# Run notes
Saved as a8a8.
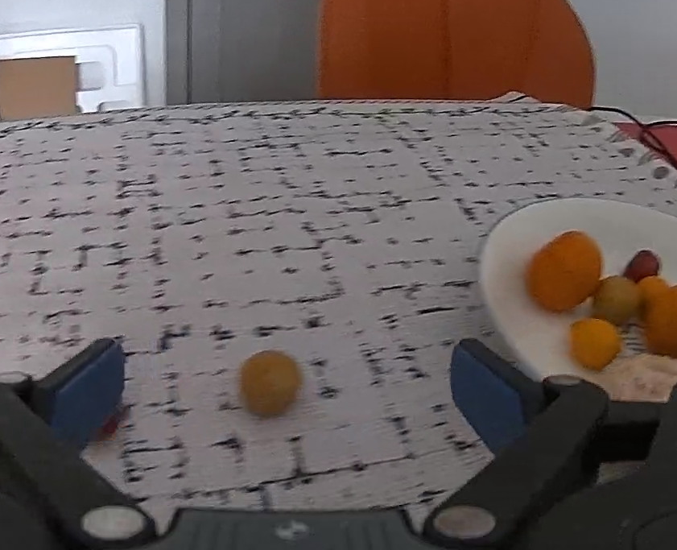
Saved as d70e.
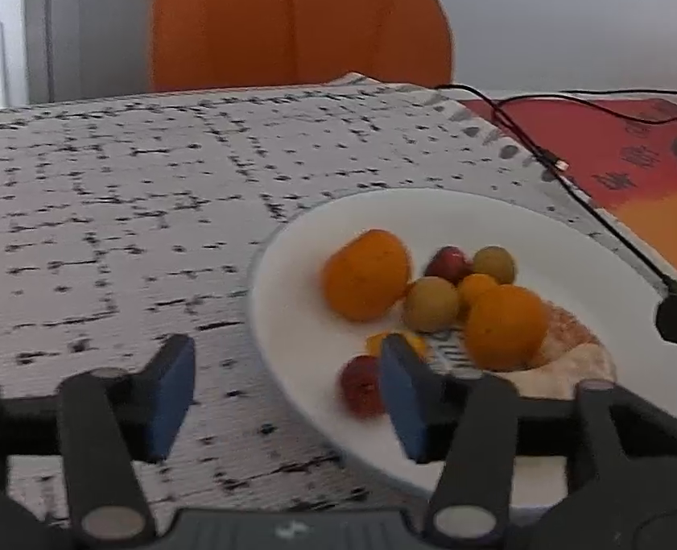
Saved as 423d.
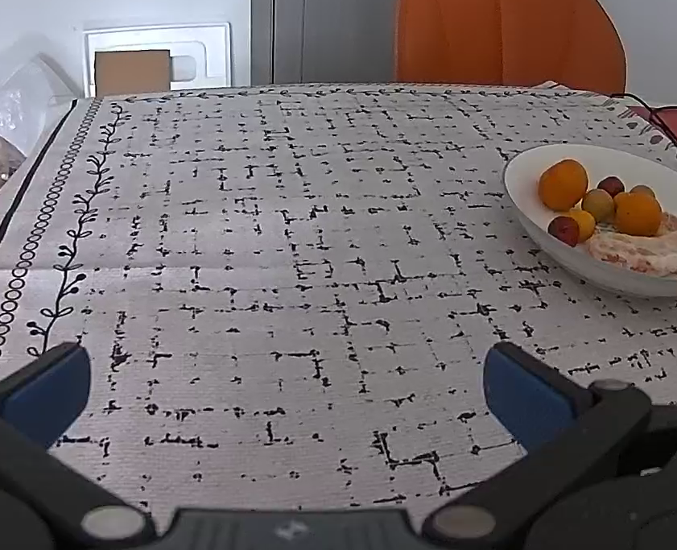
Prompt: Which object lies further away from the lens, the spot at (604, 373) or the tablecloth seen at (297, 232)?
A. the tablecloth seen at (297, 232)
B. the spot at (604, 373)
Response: A.

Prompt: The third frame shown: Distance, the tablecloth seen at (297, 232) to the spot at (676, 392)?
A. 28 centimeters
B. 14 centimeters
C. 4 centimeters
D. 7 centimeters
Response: A.

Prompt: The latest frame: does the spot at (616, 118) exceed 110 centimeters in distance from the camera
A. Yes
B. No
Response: B.

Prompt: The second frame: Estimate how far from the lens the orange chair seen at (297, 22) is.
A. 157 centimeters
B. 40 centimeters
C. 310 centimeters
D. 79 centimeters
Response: D.

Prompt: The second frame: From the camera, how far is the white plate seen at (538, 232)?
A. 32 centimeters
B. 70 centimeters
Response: A.

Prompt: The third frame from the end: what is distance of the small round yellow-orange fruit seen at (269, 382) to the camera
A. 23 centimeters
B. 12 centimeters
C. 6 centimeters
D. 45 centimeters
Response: A.

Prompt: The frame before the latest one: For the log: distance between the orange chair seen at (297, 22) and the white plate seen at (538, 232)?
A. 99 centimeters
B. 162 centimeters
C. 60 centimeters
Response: C.

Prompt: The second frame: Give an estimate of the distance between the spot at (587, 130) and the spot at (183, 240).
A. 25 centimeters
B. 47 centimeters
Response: B.

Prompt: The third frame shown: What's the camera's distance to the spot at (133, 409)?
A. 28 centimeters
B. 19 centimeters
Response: A.

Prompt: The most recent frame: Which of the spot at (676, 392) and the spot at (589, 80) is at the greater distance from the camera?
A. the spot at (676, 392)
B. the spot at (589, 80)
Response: B.

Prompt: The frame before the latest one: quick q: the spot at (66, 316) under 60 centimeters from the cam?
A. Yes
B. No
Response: A.

